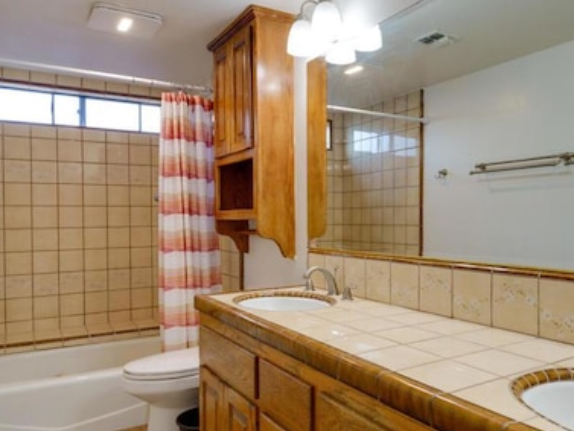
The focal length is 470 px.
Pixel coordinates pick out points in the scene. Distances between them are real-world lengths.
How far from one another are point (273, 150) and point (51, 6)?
1.26 metres

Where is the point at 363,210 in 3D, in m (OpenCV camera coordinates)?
(0.34, -0.02, 2.00)

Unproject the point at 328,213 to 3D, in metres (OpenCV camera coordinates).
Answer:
(0.20, -0.01, 2.20)

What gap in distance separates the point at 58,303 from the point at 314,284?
2228 millimetres

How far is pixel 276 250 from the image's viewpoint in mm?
2561

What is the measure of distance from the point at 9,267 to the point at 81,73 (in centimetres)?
166

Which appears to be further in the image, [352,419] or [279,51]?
[279,51]

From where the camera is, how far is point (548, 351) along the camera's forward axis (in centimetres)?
106

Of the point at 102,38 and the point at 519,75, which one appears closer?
the point at 519,75

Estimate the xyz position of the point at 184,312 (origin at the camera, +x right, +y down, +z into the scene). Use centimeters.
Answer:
(-57, 56, 279)

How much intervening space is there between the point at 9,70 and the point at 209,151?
63.3 inches

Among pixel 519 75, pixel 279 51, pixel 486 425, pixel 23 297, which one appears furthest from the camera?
pixel 23 297

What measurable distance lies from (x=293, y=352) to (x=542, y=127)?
0.93 meters

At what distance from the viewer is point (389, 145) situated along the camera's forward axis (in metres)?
1.83

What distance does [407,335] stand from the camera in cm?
127

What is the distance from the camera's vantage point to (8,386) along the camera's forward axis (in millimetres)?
2687

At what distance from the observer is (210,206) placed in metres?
2.94

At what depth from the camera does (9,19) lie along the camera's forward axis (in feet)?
8.54

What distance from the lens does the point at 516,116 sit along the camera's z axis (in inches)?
51.1

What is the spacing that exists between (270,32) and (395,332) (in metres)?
1.66

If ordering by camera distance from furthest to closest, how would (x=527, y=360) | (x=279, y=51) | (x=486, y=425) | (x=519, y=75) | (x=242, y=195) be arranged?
(x=242, y=195), (x=279, y=51), (x=519, y=75), (x=527, y=360), (x=486, y=425)

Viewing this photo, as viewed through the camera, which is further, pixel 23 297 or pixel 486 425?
pixel 23 297

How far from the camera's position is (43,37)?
9.30 feet
